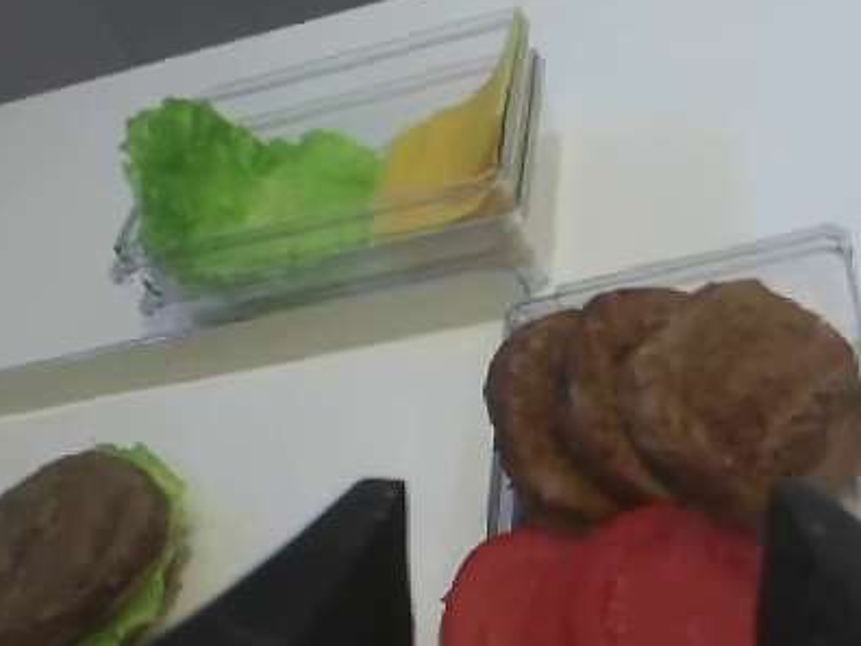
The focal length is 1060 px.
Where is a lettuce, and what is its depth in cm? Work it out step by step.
Position in the image: (238, 203)
Opposite edges: (129, 177), (368, 225)
Span in pixels = sqrt((368 - 129)^2 + (225 - 177)^2) = 244 px
Physical span: about 11.3 cm
Depth = focal length * physical span / span in pixels = 1060 * 11.3 / 244 = 49.1 cm
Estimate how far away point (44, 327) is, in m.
0.599
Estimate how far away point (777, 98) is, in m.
0.537
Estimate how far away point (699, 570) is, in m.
0.337
